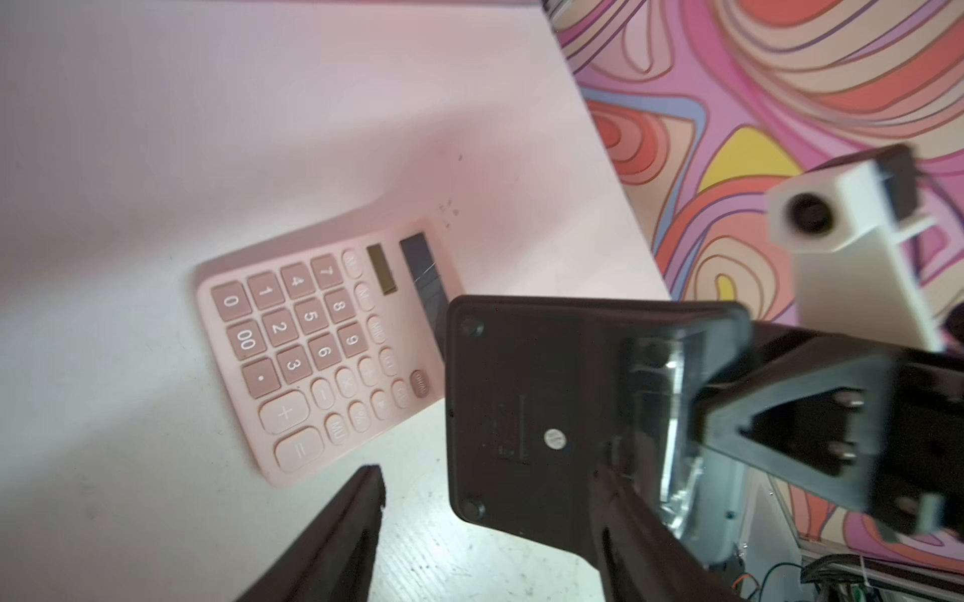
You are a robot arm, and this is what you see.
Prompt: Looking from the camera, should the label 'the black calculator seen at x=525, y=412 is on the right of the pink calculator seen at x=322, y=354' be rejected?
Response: No

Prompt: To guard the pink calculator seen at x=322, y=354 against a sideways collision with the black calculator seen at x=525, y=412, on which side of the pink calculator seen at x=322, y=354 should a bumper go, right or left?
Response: Right

